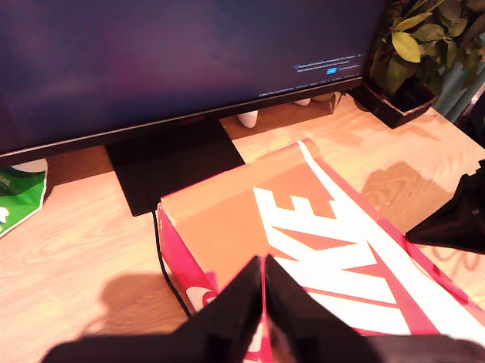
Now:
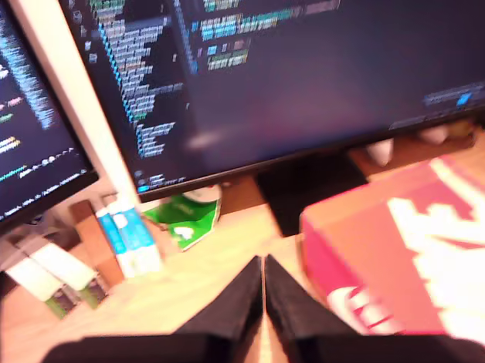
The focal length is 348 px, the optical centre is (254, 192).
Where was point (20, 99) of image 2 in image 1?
out of view
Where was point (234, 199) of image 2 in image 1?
[72, 166]
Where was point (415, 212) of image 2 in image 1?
[274, 206]
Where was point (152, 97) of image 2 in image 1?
out of view
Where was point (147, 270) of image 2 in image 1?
out of view
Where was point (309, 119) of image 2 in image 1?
[166, 84]
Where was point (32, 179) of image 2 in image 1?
out of view
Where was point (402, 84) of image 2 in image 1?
[274, 52]
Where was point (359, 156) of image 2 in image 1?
[226, 119]
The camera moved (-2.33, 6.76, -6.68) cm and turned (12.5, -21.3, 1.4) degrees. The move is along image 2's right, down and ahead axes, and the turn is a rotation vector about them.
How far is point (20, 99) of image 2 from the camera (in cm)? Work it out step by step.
In image 1: out of view, so can't triangulate
Depth: about 39.6 cm
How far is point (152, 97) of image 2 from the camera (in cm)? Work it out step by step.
In image 1: out of view, so can't triangulate
Depth: about 39.6 cm
